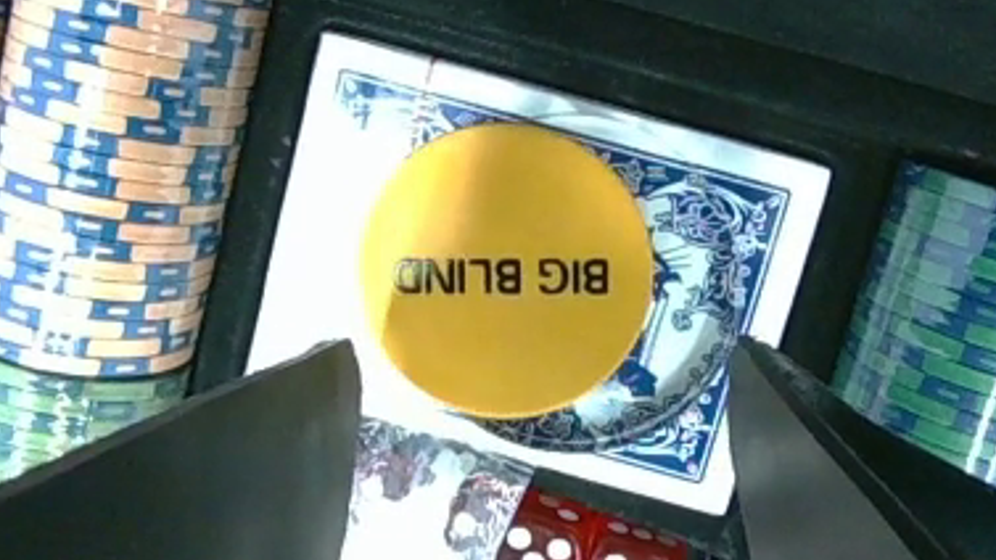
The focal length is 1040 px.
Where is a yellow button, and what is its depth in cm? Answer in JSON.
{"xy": [503, 249], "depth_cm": 16.6}
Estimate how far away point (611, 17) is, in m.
0.156
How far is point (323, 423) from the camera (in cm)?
12.5
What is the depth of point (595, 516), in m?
0.191
